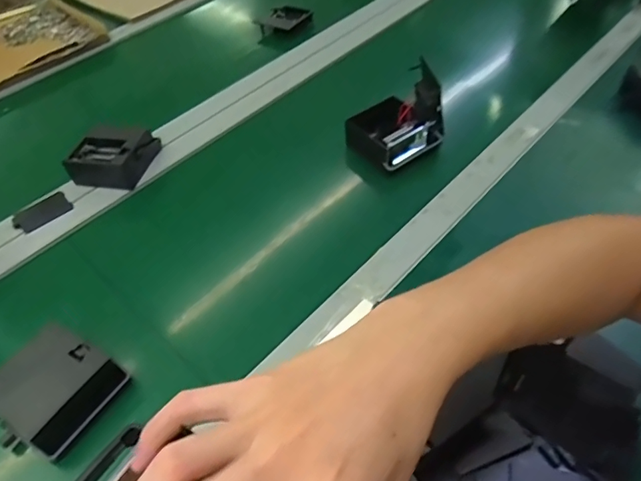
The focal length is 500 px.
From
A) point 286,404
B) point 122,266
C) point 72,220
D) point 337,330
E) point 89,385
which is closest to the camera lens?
point 286,404

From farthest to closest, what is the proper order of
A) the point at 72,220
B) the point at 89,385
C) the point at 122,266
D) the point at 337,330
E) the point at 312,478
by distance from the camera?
the point at 122,266 → the point at 72,220 → the point at 337,330 → the point at 89,385 → the point at 312,478

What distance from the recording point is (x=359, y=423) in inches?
8.26

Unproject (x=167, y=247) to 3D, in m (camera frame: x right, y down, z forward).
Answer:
(-0.305, 0.014, 0.998)

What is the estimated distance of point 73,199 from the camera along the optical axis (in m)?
0.638

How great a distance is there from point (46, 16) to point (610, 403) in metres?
1.145

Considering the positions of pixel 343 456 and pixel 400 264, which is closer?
pixel 343 456

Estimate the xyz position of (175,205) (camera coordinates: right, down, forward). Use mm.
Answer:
(-276, -67, 956)

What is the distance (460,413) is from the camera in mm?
378

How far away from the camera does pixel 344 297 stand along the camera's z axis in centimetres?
50.7

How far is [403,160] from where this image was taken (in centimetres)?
63.5

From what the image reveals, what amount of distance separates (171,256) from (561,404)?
780 mm

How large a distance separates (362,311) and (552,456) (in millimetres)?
206

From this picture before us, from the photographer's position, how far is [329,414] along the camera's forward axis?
209 mm

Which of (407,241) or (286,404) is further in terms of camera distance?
(407,241)

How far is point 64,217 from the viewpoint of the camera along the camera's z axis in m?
0.618

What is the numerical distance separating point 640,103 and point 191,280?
0.835m

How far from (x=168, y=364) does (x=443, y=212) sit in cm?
71.3

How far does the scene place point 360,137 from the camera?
0.625 m

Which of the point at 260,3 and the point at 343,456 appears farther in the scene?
the point at 260,3

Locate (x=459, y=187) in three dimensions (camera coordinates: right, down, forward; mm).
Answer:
(164, -63, 594)

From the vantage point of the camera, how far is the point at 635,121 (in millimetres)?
671

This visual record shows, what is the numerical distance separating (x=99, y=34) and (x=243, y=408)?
91.1cm
